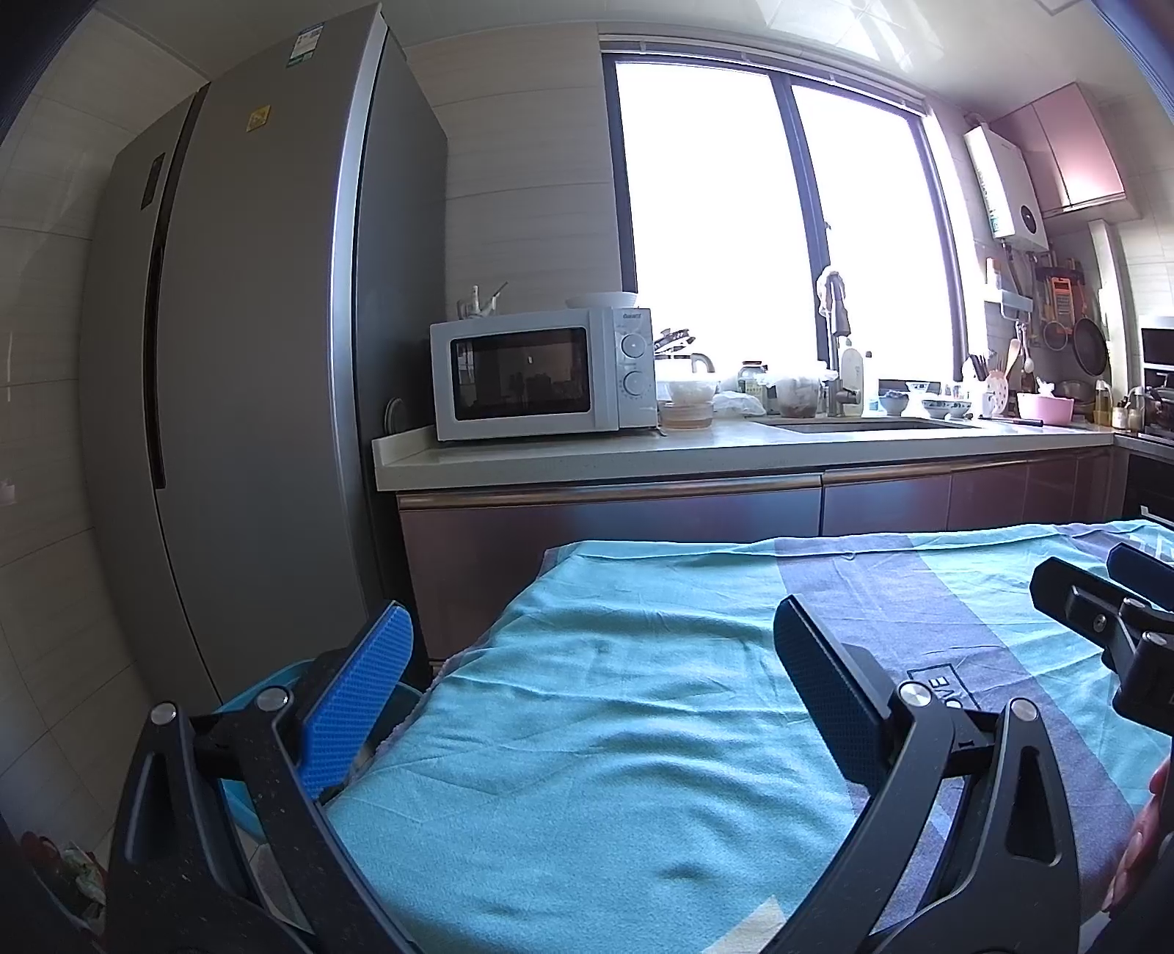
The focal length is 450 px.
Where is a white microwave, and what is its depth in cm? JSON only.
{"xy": [577, 369], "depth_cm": 85.9}
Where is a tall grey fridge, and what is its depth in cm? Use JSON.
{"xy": [263, 303], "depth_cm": 55.0}
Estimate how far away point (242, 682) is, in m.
0.679
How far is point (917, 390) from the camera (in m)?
1.224
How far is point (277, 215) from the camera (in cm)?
52.2
